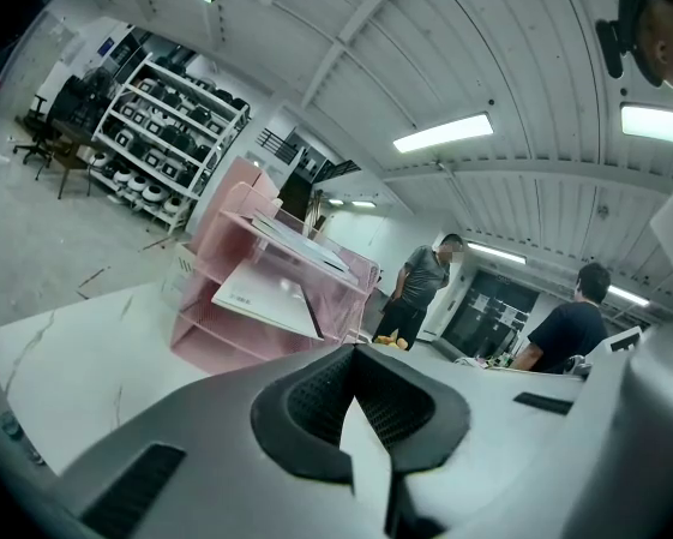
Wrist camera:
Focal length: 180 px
[request] Between the spot at (512, 232) and the spot at (240, 124), which is nearer the lens?
[reply] the spot at (240, 124)
[request] Say whether the organizer at (206, 340) is located less than 50 centimetres from the camera that shot this. Answer null if you can't see it.
[reply] yep
[request] Looking at this photo, would you say the spot at (418, 143) is nearer to the camera than the spot at (486, 295)?
[reply] yep
